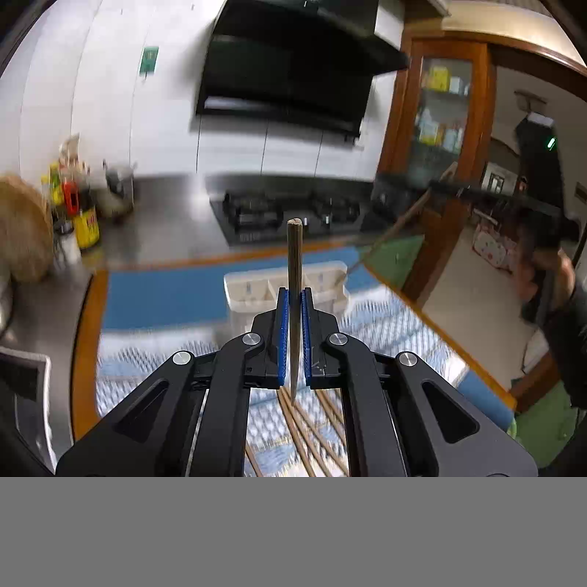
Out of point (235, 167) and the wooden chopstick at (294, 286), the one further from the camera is point (235, 167).
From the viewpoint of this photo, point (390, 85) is 117.2 centimetres away.
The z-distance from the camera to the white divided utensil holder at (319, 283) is 37.3 centimetres.
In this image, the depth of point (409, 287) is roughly 132.6 centimetres.
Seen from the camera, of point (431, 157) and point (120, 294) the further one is point (431, 157).
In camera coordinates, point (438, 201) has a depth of 113.0 centimetres.
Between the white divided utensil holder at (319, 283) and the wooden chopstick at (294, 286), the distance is 26.4 centimetres.
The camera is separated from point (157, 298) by 39.1 centimetres.
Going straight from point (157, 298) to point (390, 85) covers 165.9 centimetres.
